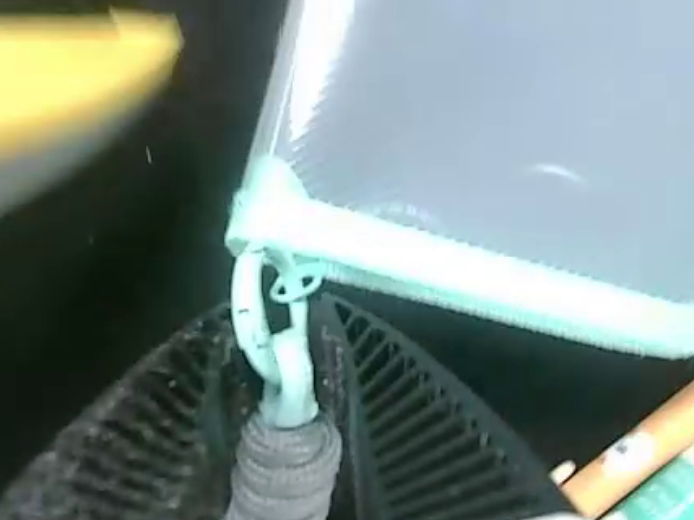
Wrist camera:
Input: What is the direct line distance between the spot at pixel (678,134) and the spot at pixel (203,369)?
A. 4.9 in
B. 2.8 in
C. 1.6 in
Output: A.
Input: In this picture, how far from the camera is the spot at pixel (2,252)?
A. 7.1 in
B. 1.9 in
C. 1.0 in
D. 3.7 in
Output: A.
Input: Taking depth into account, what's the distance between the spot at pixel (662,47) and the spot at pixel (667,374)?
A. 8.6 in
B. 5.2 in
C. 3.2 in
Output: C.
